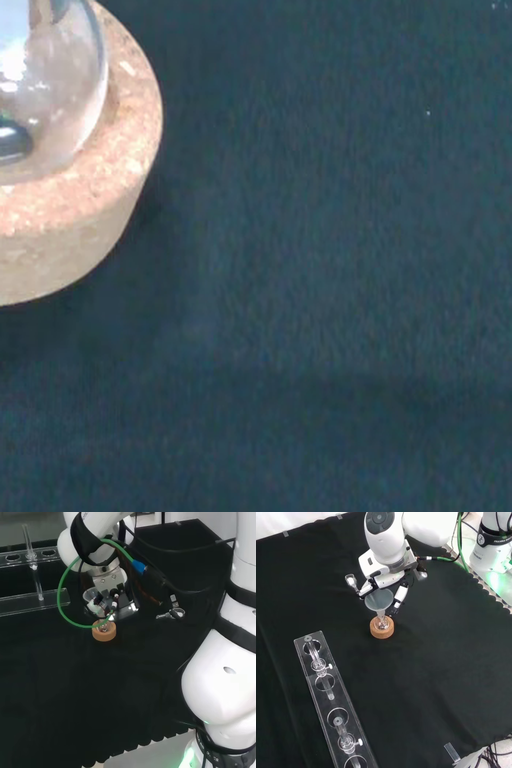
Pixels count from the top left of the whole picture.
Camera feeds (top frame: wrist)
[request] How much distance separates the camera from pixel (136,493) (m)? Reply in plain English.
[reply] The camera sees pixel (136,493) at a depth of 0.177 m.
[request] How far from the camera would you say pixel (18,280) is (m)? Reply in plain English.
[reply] In camera coordinates, pixel (18,280) has a depth of 0.179 m.
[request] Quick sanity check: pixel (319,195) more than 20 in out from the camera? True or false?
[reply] False
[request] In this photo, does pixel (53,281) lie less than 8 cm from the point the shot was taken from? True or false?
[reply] False
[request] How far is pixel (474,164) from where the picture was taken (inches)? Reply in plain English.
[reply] In this image, the depth of pixel (474,164) is roughly 10.3 in.
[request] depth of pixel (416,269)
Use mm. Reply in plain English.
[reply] The distance between the lens and pixel (416,269) is 232 mm.
